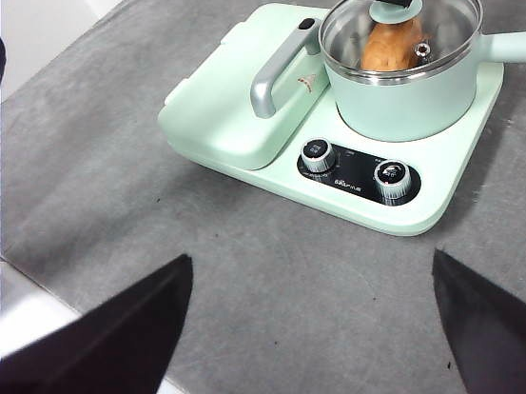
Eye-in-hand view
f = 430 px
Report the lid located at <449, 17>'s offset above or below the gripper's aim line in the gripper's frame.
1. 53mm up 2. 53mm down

1.

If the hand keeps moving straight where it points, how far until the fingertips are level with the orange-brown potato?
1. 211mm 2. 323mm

2.

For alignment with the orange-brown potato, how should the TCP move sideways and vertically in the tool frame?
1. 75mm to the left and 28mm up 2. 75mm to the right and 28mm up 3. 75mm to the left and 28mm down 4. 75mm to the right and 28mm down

2.

